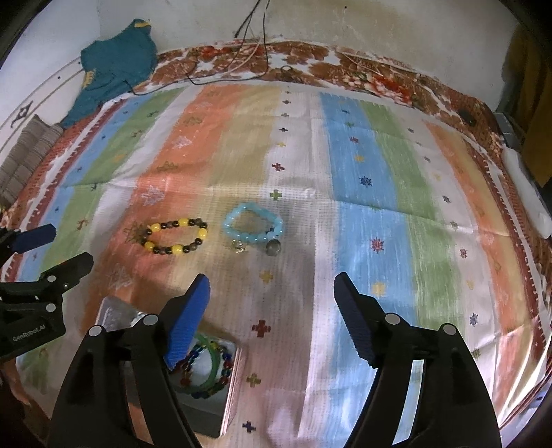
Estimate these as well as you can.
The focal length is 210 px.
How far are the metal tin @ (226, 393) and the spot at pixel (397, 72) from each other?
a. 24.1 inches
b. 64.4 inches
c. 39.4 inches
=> c
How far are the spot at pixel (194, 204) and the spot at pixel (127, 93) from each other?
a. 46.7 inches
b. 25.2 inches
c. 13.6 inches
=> b
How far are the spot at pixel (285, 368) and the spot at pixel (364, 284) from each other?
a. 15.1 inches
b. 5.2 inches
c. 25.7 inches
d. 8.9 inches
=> b
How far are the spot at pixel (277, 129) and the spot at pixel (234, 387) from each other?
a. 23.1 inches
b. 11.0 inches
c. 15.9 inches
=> c
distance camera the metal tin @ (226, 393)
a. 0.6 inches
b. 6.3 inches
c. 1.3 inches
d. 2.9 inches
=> b
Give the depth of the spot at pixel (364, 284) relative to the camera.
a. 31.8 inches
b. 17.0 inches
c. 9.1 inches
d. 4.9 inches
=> c
